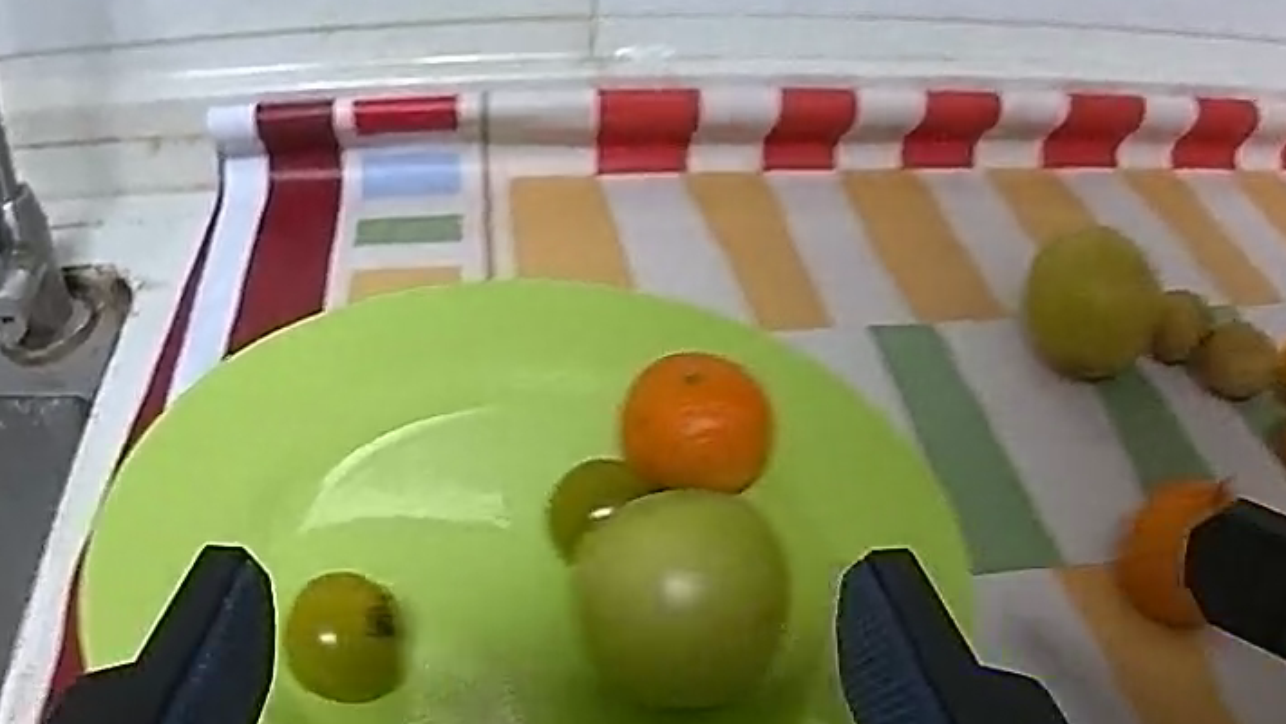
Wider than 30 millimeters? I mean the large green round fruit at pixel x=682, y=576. Yep.
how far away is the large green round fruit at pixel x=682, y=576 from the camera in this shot ~225 millimeters.
